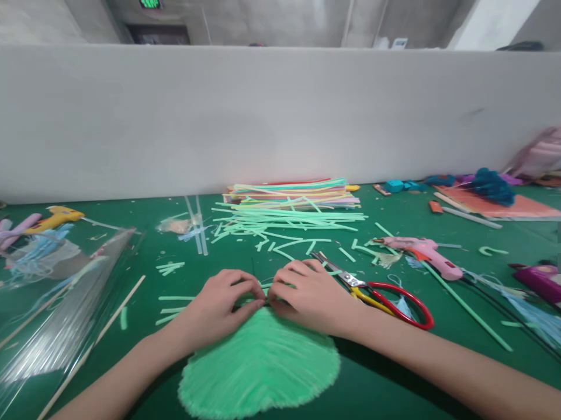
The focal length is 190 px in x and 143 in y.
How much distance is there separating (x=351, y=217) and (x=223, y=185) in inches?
15.51

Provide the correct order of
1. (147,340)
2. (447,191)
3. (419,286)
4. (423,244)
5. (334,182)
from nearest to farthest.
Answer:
(147,340)
(419,286)
(423,244)
(334,182)
(447,191)

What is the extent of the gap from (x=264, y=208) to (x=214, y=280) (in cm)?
23.0

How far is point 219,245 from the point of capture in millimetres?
386

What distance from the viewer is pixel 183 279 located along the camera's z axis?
317 millimetres

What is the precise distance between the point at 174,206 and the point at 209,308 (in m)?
0.407

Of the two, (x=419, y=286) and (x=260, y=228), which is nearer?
(x=419, y=286)

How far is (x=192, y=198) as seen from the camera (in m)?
0.554

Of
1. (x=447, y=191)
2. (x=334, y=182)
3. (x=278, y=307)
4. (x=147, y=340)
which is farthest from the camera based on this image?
(x=447, y=191)

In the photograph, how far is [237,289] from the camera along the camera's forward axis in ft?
0.803

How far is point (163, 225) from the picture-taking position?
41.9cm

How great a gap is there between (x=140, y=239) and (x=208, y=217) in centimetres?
15.6

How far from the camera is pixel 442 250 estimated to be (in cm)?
38.0

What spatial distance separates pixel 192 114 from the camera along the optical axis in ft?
1.692

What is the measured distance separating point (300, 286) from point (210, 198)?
17.43 inches

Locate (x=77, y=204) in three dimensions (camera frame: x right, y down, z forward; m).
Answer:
(-0.580, -0.019, 0.522)

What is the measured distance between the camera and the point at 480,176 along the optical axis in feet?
1.853

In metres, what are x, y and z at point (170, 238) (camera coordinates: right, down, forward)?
(-0.242, 0.084, 0.404)

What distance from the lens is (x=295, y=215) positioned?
1.464 ft

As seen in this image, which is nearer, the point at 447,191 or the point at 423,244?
the point at 423,244

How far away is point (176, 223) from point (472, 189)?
2.887 ft

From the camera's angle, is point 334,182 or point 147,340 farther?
point 334,182

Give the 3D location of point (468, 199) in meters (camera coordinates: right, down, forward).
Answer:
(0.550, -0.042, 0.560)
